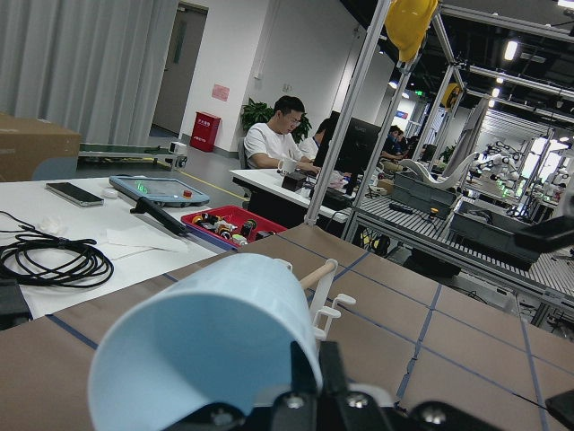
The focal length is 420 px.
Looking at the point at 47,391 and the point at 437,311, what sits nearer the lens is the point at 47,391.
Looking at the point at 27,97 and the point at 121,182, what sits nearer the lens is the point at 121,182.
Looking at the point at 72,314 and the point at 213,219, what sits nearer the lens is the point at 72,314.
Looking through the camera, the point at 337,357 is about 0.143 meters away.
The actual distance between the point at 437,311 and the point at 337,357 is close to 1.002 meters.
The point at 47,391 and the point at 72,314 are 0.154 meters apart.
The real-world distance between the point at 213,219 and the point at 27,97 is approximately 2.932 meters.
